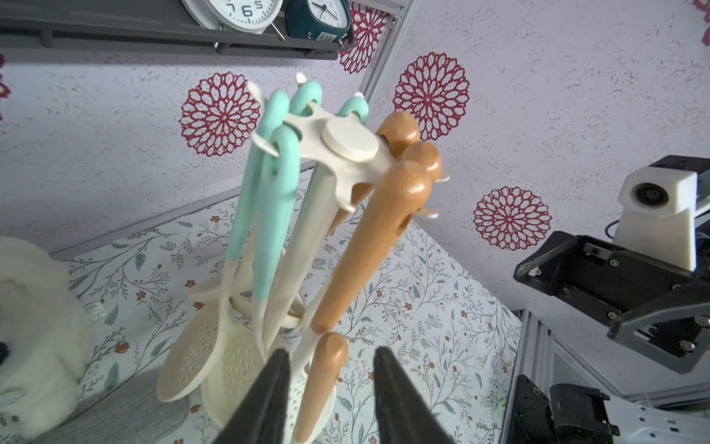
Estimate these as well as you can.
more remote of pixel column 612, row 174 and pixel column 84, row 76: pixel column 612, row 174
pixel column 557, row 170 distance from viewpoint (centimetres): 56.6
deeper of pixel column 276, row 97 and pixel column 540, row 163: pixel column 540, row 163
